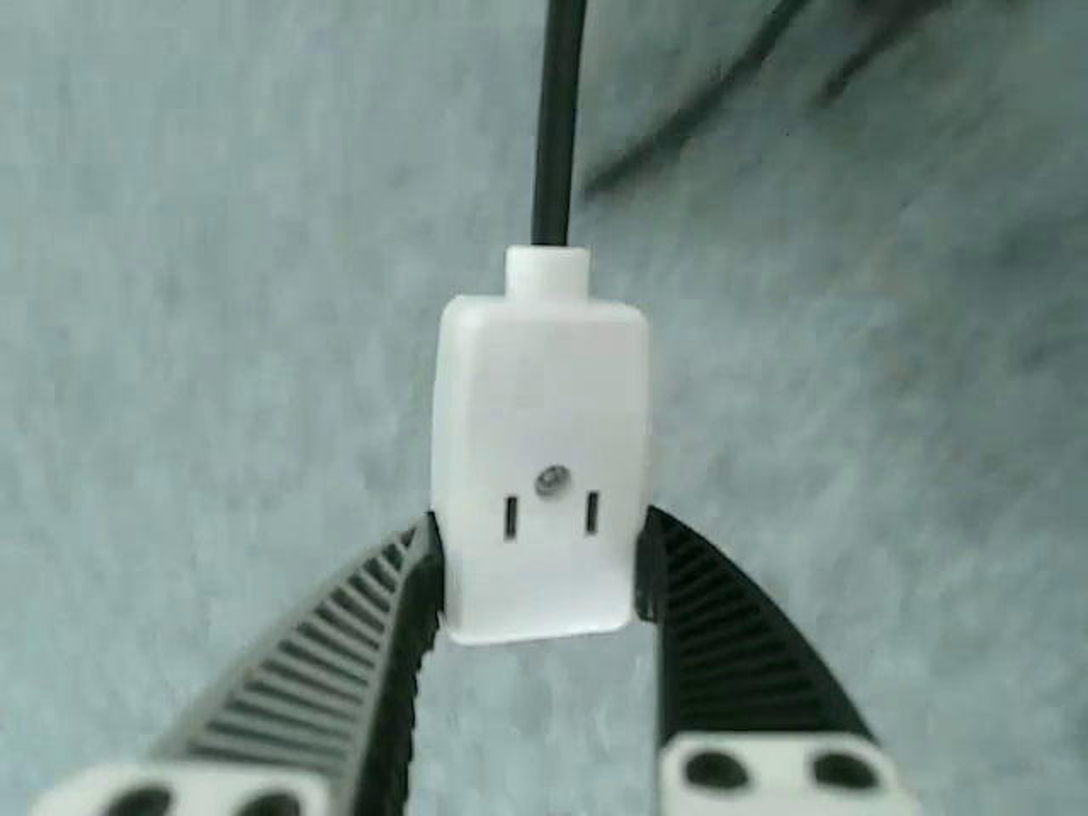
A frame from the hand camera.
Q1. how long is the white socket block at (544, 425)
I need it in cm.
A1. Roughly 6.1 cm at its longest.

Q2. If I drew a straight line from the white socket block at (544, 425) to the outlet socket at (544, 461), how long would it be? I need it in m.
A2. 0.006 m

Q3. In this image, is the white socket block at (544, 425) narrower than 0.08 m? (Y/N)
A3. Y.

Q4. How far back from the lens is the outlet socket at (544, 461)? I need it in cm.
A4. Approximately 11.8 cm.

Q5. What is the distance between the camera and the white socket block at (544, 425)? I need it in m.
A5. About 0.117 m from the camera.

